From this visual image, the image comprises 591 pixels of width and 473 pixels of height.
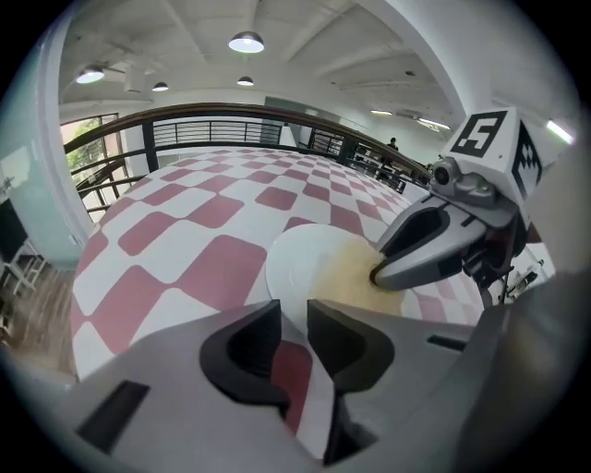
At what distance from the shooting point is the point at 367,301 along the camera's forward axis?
0.110 m

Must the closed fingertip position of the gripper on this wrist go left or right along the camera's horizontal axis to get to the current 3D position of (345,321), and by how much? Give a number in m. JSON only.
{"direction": "right", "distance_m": 0.020}

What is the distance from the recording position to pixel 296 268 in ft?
0.467

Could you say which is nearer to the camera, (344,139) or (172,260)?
(172,260)

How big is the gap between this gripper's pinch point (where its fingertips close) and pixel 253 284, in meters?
0.051

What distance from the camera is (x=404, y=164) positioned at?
1.209m

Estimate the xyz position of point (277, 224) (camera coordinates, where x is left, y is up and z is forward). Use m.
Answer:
(0.025, 0.013, 0.204)

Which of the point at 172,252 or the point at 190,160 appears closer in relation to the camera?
the point at 172,252

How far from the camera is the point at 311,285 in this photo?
0.446 feet

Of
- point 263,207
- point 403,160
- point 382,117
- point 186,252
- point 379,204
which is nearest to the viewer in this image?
point 186,252

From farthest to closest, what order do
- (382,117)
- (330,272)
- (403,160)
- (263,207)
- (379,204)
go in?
(382,117)
(403,160)
(379,204)
(263,207)
(330,272)

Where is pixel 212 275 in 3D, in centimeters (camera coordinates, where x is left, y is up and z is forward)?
(8.1, -4.3, 12.4)

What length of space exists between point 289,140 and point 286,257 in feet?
18.688

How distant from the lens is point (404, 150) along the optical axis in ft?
14.224

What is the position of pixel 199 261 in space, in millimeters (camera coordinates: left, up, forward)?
(102, -31, 131)

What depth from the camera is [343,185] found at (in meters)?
0.419

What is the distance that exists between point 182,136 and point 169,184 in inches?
249.47

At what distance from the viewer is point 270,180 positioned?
32.5cm

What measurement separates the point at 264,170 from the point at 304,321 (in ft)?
1.260

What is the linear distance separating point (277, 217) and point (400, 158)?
159.2cm

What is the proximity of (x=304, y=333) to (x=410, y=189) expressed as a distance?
1.746 metres

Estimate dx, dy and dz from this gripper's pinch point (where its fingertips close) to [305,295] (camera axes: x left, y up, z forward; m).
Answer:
(-0.003, -0.009, 0.023)

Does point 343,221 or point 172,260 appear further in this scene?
point 343,221

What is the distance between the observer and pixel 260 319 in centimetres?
7.3

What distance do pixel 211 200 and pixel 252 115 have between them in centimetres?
73.3

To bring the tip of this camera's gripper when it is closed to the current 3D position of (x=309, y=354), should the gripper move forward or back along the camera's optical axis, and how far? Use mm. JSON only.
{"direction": "back", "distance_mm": 20}

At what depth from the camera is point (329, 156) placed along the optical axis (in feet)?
3.191
